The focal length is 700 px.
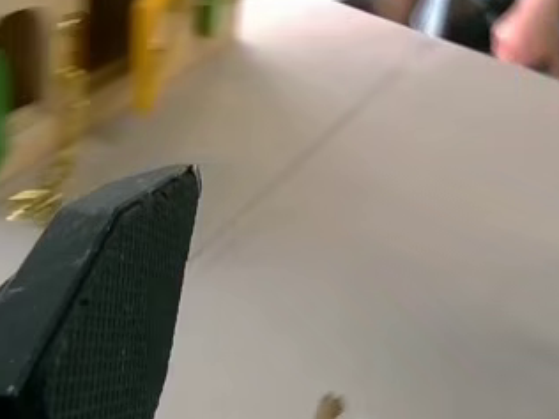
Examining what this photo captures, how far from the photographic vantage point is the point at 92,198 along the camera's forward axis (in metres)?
0.086

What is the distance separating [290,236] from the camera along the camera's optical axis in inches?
15.72

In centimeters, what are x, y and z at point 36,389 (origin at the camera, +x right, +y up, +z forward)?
(-2.0, -1.5, 6.4)

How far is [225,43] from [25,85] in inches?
9.22

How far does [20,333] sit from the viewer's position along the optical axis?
6.7 cm

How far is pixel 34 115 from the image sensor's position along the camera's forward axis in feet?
1.315

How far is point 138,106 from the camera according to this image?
439 millimetres

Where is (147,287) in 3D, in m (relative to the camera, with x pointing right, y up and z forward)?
(-0.015, -0.009, 0.086)

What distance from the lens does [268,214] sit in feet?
1.350

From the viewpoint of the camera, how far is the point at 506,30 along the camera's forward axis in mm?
864

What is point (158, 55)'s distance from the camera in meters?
0.425

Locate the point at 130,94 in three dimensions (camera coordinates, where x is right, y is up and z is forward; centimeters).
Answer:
(-9.7, 7.7, 47.6)

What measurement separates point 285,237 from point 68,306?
0.329m

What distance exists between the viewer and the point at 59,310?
0.068 metres

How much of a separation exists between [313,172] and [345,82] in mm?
143
